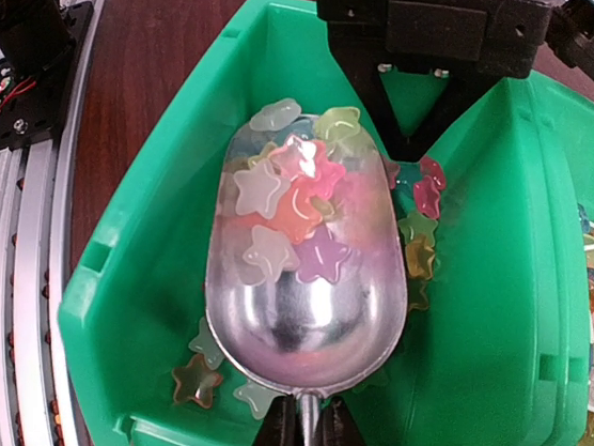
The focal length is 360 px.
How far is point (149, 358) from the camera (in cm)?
10.1
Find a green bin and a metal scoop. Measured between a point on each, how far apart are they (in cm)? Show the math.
Green bin: at (484, 396), depth ≈ 8.8 cm
Metal scoop: at (309, 337), depth ≈ 9.1 cm
Difference across the image ≈ 5.6 cm
Depth difference = 9.1 − 8.8 = 0.3 cm
Total distance = √(difference across the image² + depth difference²) = √(5.6² + 0.3²) = 5.6 cm
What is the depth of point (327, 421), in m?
0.076
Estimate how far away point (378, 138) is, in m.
0.175
